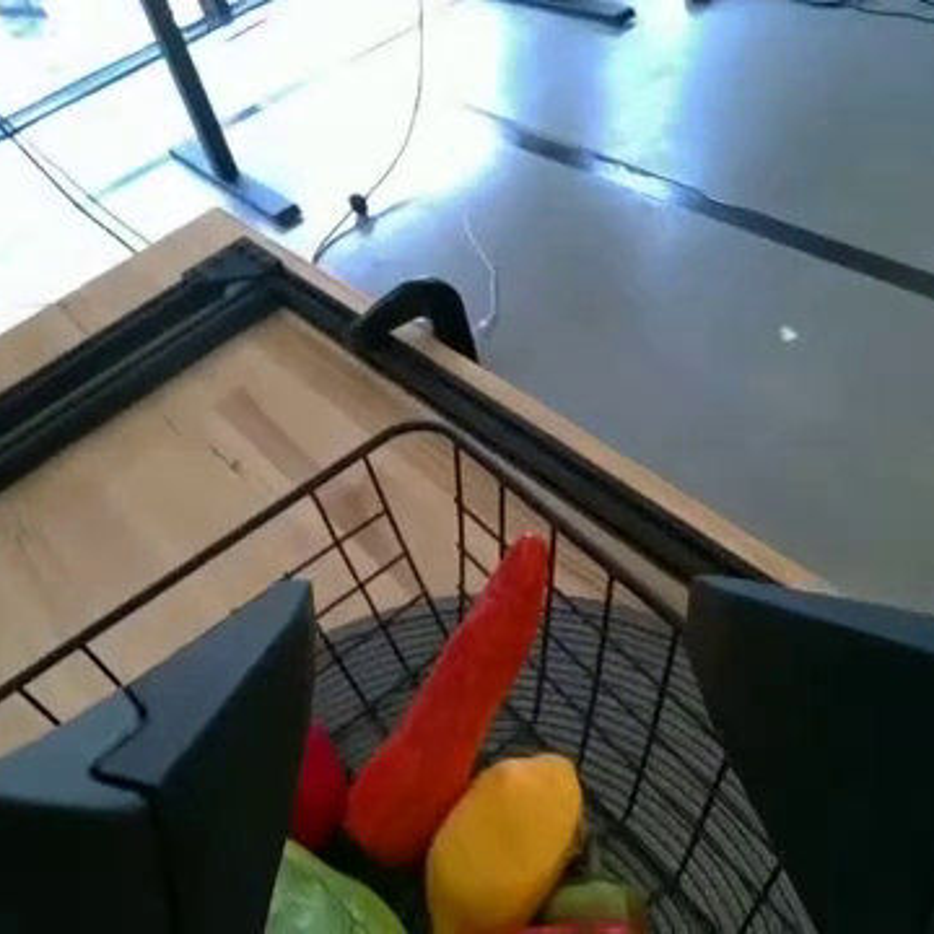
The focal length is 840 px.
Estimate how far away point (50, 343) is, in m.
0.66
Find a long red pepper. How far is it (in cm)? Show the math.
Pixel: (452, 686)
Endpoints: (368, 851), (551, 556)
Span in pixels = √((551 - 368)² + (851 - 556)²) = 347 px
Real span ≈ 13.7 cm
Depth = focal length × real span / span in pixels = 840 × 13.7 / 347 = 33.2 cm
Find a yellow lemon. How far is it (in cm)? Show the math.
Pixel: (504, 831)
Endpoints: (431, 843), (579, 843)
Span in pixels = 579 - 431 = 148 px
Real span ≈ 5.5 cm
Depth = focal length × real span / span in pixels = 840 × 5.5 / 148 = 31.2 cm
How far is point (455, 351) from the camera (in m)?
0.57
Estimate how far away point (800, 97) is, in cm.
241.3
